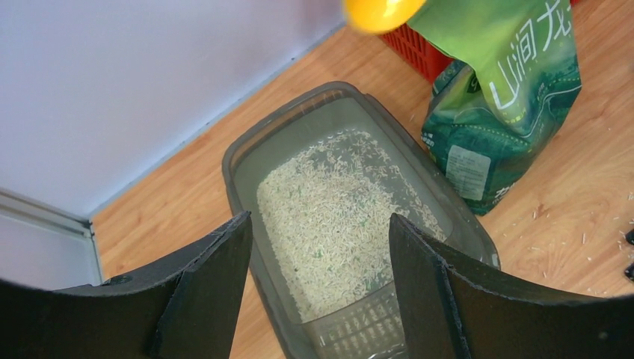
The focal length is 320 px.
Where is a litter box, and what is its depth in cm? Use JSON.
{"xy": [333, 112], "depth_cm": 49.3}
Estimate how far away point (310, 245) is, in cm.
45.9
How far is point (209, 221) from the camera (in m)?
0.551
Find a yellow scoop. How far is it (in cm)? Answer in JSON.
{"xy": [375, 15], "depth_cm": 22.1}
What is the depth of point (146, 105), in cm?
59.0
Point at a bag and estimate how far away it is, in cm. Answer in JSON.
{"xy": [507, 89], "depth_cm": 27.8}
